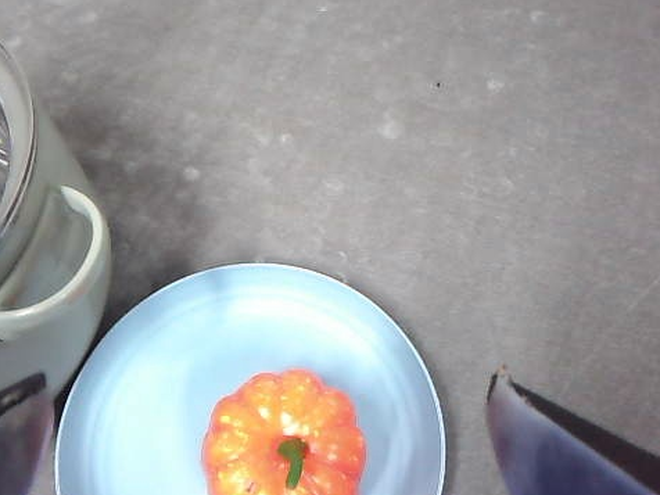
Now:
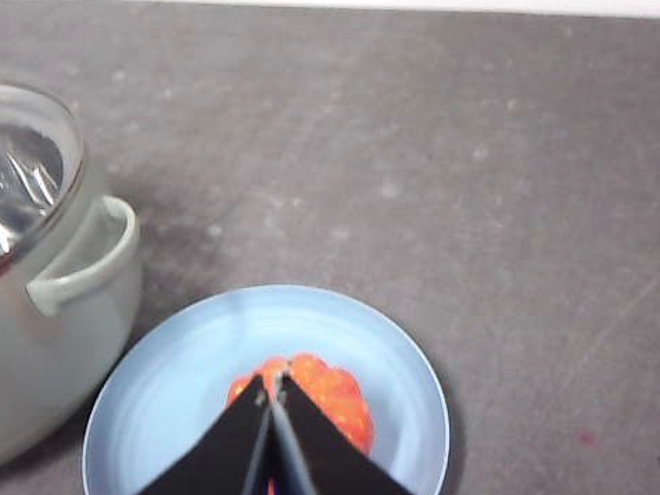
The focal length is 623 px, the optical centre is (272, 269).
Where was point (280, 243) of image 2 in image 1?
[266, 194]
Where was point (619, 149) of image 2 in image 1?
[650, 89]
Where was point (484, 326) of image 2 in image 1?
[485, 313]
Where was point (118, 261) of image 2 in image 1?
[84, 287]
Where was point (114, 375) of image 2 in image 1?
[84, 369]
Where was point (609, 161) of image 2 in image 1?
[638, 106]
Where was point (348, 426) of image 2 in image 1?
[342, 463]
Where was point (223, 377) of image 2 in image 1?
[204, 364]
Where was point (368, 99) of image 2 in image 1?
out of view
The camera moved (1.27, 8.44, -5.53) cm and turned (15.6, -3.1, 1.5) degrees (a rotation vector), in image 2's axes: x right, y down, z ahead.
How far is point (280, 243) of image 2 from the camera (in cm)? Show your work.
Match in image 1: (266, 194)
Lens distortion: small
Corrected for the turn = (266, 194) rotated by (-15.6, 3.1, -1.5) degrees = (300, 364)
Shift in y = 364 - 243 = 121 px
Pixels from centre = 364 - 269 = 95 px
Depth = (focal length × move down - pixels from centre × move ahead) / shift = (623 × 8.44 - 95 × (-5.53)) / 121 = (5258.12 - (-525.35)) / 121 = 5783.47 / 121 = 47.8 cm
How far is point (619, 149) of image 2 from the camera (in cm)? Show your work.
Match in image 1: (650, 89)
Lens distortion: small
Corrected for the turn = (650, 89) rotated by (-15.6, 3.1, -1.5) degrees = (678, 250)
Shift in y = 250 - 149 = 101 px
Pixels from centre = 250 - 269 = -19 px
Depth = (focal length × move down - pixels from centre × move ahead) / shift = (623 × 8.44 - (-19) × (-5.53)) / 101 = (5258.12 - 105.07) / 101 = 5153.05 / 101 = 51.0 cm
